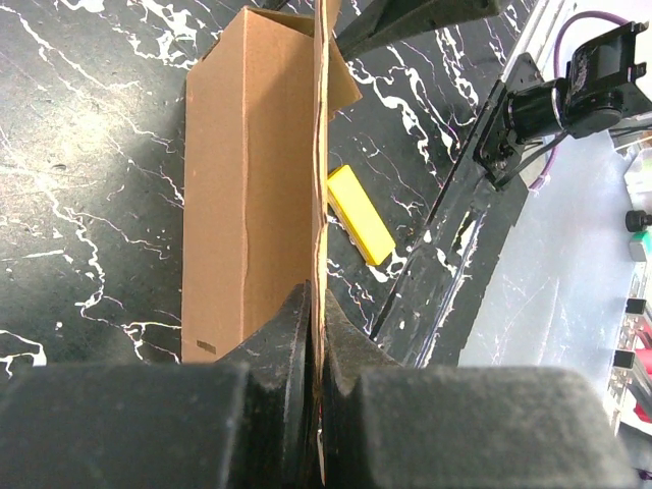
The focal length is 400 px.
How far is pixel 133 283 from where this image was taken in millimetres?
250

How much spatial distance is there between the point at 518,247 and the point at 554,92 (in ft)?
0.614

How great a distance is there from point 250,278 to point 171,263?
0.340 ft

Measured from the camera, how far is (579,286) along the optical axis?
610mm

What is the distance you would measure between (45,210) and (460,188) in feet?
1.278

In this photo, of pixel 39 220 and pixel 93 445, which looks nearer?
pixel 93 445

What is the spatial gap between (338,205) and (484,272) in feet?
0.752

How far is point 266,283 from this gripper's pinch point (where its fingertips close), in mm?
43

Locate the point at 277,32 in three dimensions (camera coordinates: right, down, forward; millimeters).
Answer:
(-20, -103, 190)

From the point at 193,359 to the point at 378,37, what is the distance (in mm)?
225

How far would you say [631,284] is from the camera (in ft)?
2.407

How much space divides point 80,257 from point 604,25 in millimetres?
807

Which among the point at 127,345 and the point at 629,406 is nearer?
the point at 127,345

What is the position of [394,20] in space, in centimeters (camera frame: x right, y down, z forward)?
(4.3, -12.9, 22.6)

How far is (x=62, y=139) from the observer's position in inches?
9.07

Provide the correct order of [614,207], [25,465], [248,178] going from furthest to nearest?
[614,207] > [248,178] > [25,465]

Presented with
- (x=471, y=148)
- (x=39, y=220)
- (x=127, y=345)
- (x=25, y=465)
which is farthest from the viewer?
(x=471, y=148)

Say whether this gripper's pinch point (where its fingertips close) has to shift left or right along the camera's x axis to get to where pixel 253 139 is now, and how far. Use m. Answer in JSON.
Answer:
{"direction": "left", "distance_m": 0.028}

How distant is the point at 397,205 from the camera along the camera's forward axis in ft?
1.267

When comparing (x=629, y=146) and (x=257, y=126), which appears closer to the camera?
(x=257, y=126)

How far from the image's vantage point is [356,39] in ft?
0.789

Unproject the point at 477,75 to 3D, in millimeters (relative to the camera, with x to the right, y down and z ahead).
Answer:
(189, -204, 473)

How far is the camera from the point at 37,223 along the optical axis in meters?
0.222

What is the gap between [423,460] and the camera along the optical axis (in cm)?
2.9

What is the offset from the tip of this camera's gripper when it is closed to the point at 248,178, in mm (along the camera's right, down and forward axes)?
(-30, -50, 34)

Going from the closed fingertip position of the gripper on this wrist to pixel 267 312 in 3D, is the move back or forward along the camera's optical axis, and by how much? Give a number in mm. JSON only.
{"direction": "forward", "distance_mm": 34}

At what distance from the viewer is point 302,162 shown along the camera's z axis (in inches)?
7.64
